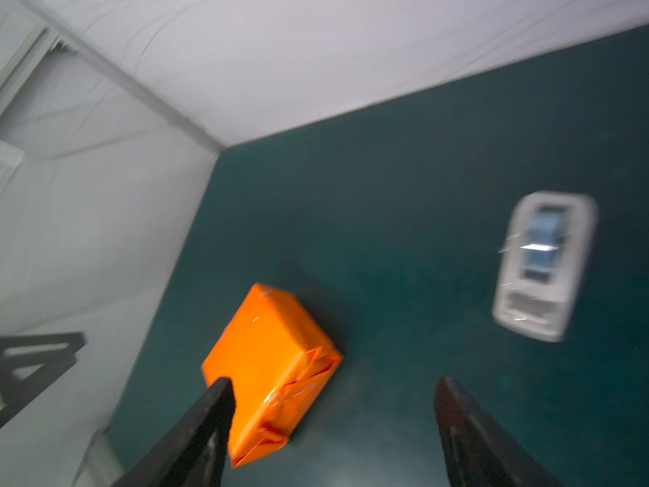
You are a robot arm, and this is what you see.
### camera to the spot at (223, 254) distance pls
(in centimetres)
That's 62.2 centimetres.

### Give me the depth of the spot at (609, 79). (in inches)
11.4 inches.

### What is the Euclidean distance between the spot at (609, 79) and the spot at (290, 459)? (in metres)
Estimated: 0.553 metres.

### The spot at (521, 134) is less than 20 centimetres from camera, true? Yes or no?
No

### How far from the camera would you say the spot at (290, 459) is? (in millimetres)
Its depth is about 352 millimetres.

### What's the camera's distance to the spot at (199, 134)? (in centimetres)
The camera is 76.0 centimetres from the spot at (199, 134).

